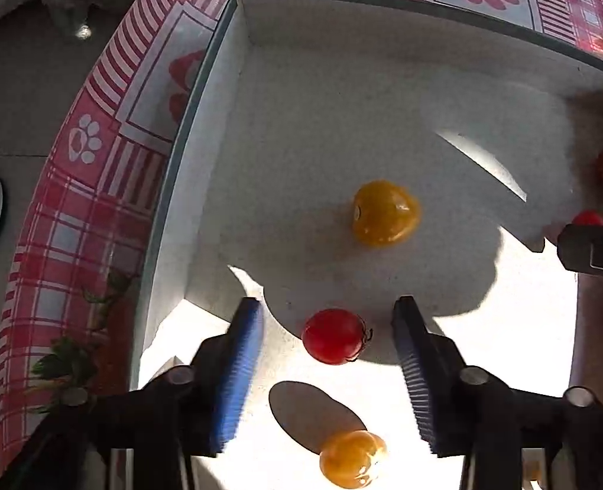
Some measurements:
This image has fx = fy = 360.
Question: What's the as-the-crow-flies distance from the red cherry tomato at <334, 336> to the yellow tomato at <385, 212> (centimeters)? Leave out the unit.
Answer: 4.4

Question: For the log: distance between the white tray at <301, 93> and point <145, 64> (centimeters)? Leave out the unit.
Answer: 7.1

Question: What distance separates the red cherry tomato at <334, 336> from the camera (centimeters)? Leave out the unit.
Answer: 11.7

